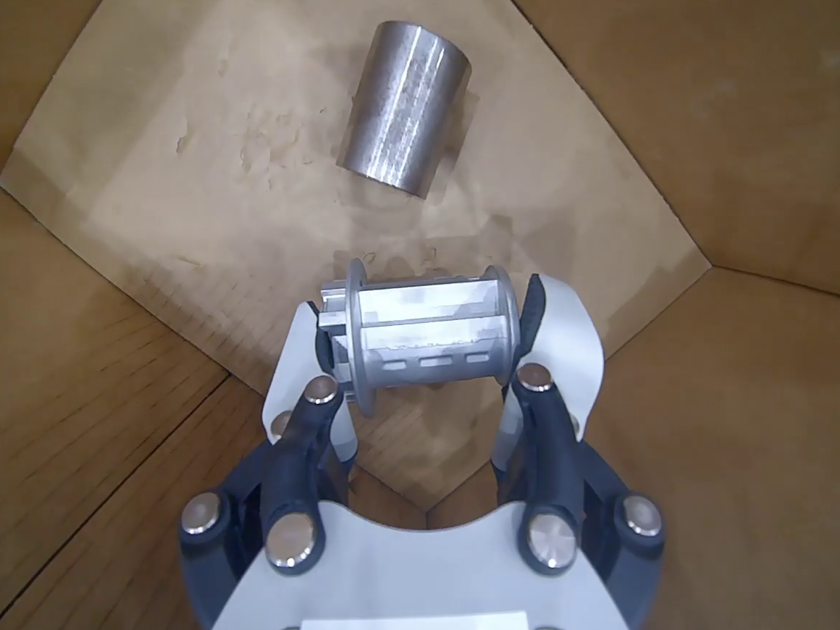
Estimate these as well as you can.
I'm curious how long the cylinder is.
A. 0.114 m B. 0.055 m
B
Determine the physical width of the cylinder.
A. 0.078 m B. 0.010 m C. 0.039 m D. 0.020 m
C
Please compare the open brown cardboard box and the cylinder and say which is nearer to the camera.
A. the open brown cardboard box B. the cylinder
A
